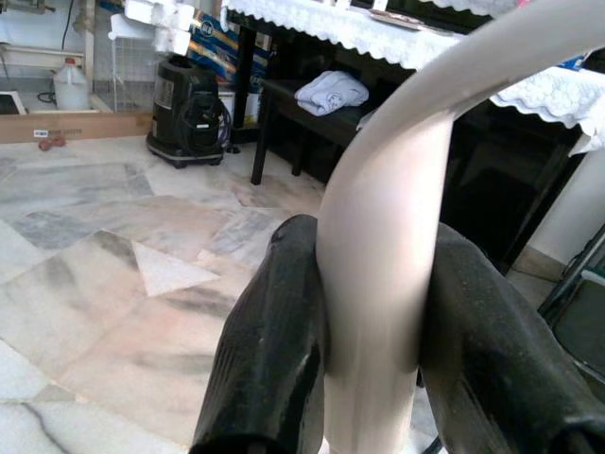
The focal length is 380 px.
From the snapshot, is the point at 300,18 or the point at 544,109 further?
the point at 300,18

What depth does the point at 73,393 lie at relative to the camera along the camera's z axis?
74.9 cm

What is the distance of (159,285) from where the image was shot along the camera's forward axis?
3.357 ft

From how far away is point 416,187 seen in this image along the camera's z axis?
0.062m

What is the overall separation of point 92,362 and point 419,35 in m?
1.197

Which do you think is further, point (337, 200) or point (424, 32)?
point (424, 32)

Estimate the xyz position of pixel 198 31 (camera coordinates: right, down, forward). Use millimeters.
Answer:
(-437, -774, 1573)

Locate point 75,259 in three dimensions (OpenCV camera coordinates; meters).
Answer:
(-0.623, 0.110, 1.035)

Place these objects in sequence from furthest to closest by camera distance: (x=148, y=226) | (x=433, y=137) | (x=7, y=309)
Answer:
(x=148, y=226)
(x=7, y=309)
(x=433, y=137)

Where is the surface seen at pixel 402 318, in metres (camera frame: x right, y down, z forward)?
(0.018, 0.018, 0.068)

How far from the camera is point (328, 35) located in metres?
1.297

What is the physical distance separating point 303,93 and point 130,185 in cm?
72.1

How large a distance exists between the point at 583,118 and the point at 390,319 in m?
1.063

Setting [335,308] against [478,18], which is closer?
[335,308]

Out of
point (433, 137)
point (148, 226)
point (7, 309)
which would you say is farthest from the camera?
point (148, 226)

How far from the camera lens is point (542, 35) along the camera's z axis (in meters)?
0.073

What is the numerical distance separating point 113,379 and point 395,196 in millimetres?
900

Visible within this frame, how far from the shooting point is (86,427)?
70.6 centimetres

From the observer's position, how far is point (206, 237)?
4.084ft

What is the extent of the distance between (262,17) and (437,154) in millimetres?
1577

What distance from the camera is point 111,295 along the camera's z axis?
958mm

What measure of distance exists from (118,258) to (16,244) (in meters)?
0.265

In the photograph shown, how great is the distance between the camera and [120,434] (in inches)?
27.82
